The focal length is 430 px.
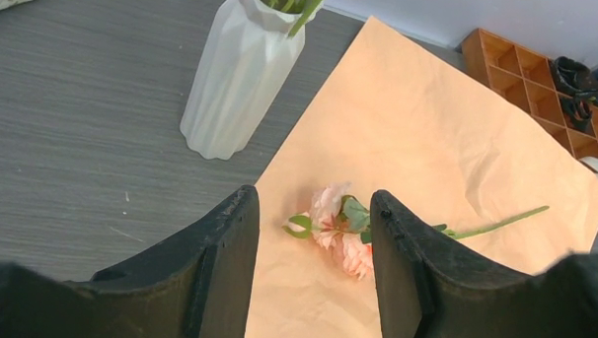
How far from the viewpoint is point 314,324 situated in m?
0.465

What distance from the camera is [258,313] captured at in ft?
1.469

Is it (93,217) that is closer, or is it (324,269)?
(93,217)

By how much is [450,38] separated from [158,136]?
0.577m

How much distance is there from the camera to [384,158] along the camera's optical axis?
602mm

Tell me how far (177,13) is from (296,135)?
0.232 meters

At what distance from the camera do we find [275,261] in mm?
481

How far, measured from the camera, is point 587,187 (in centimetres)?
69.4

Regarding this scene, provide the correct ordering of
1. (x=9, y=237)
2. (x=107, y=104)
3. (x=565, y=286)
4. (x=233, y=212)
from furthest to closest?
(x=107, y=104) > (x=9, y=237) > (x=233, y=212) > (x=565, y=286)

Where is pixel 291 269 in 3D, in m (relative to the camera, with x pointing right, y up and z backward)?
(-0.008, -0.111, -0.482)

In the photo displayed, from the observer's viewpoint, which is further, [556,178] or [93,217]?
[556,178]

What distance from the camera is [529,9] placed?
2.375 feet

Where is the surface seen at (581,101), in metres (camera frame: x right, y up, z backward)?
(0.539, 0.129, -0.775)

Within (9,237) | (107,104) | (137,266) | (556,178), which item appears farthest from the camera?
(556,178)

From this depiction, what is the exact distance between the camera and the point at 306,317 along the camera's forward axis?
46.5 centimetres

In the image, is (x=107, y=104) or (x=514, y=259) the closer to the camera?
(x=107, y=104)

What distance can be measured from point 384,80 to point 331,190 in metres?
0.270

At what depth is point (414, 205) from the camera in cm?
59.1

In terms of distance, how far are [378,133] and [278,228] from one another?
0.218m

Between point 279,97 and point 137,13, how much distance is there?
8.32 inches

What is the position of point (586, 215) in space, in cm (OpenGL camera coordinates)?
(47.7, -7.7, -68.3)

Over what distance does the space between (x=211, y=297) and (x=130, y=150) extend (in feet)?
1.388

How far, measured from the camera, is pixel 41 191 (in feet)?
1.387
